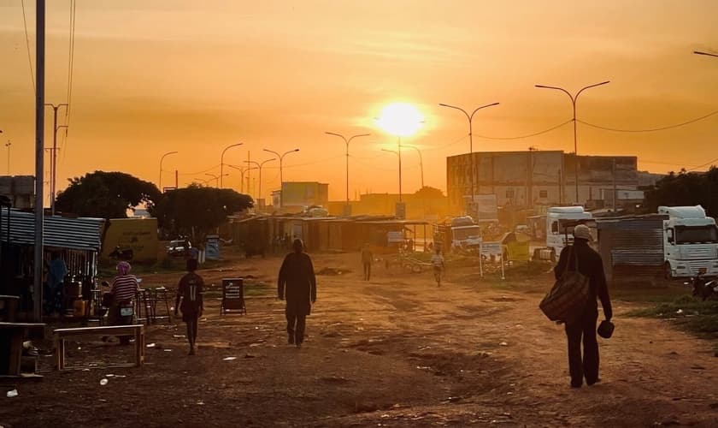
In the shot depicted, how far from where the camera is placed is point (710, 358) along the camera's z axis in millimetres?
13977

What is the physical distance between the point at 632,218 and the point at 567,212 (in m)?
8.83

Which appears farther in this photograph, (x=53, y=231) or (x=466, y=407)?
(x=53, y=231)

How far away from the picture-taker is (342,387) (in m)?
12.6

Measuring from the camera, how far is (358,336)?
1961 centimetres

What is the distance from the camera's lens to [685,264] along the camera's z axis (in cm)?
3456

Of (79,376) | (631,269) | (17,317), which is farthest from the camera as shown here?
(631,269)

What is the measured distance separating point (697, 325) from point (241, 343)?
9.01 meters

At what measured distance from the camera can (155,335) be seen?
20656 millimetres

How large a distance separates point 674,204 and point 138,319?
50.5 m

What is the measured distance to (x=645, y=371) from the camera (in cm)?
1238

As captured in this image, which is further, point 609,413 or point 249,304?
point 249,304

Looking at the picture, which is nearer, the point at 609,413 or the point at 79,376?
the point at 609,413

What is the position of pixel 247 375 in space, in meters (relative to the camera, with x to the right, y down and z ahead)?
(-1.60, 2.31, 13.46)

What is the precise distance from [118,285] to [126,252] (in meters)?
26.7

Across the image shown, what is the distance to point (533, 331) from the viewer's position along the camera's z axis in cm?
1917

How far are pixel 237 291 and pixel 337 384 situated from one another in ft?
42.6

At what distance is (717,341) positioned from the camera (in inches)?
633

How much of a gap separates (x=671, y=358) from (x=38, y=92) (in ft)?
43.9

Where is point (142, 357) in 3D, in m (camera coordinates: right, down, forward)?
(-3.50, 2.31, 15.15)

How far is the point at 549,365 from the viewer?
1376 cm

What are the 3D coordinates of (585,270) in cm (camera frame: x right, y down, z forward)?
(269, 68, 1118)

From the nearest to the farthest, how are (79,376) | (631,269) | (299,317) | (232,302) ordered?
(79,376) → (299,317) → (232,302) → (631,269)
